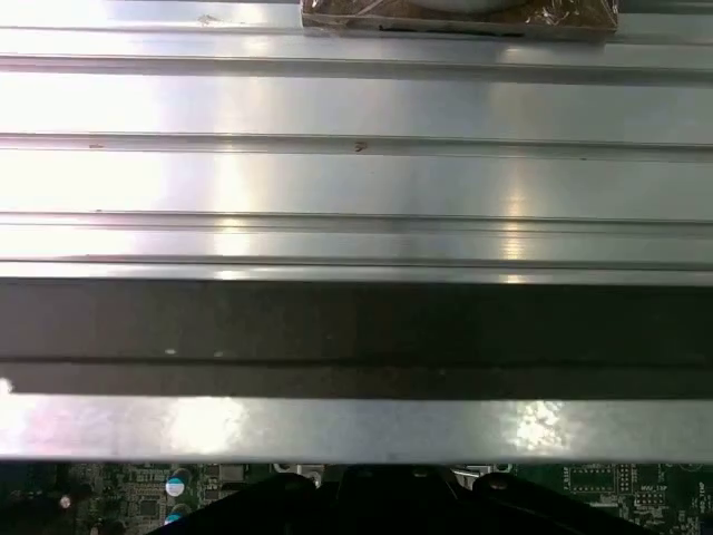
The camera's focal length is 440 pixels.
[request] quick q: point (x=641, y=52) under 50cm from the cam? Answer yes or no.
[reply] Yes.
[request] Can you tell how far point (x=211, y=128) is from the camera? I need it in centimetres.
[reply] 22.6
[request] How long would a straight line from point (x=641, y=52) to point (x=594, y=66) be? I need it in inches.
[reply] 1.0
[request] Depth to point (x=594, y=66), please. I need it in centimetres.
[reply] 22.9
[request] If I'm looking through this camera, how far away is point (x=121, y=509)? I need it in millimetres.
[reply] 188
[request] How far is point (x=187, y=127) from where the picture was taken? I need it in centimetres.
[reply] 22.6
